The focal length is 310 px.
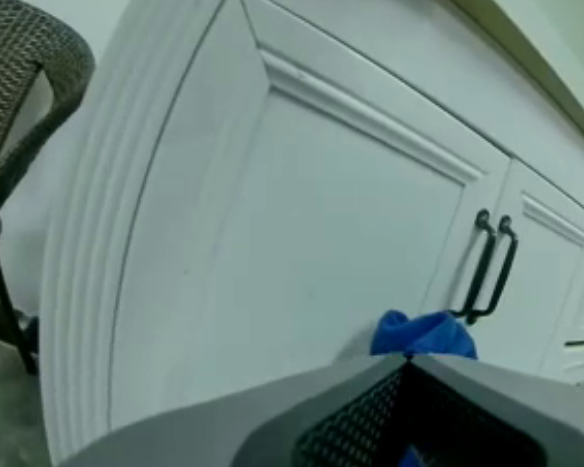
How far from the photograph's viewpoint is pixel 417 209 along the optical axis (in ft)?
0.830

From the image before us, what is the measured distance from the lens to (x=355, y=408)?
80mm

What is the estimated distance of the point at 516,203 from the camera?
0.278 m

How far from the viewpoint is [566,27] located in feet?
3.080

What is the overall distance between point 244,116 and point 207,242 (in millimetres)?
85

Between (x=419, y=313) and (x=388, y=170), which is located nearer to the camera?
(x=388, y=170)

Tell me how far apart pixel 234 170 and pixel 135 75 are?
0.084 metres

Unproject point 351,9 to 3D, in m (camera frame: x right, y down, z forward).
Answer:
(0.033, -0.163, 0.194)

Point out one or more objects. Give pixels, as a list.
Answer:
- cloth [422, 341]

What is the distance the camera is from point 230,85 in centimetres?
19.5

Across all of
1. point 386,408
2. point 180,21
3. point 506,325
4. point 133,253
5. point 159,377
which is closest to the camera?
point 386,408

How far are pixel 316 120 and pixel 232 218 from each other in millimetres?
88

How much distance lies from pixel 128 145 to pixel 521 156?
0.348 meters

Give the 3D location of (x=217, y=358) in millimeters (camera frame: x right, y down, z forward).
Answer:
(-59, 93, 241)

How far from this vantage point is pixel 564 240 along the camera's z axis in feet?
1.062

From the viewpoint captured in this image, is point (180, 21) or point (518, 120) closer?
point (180, 21)

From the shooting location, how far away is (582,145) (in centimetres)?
28.5

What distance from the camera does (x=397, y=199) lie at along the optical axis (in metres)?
0.246
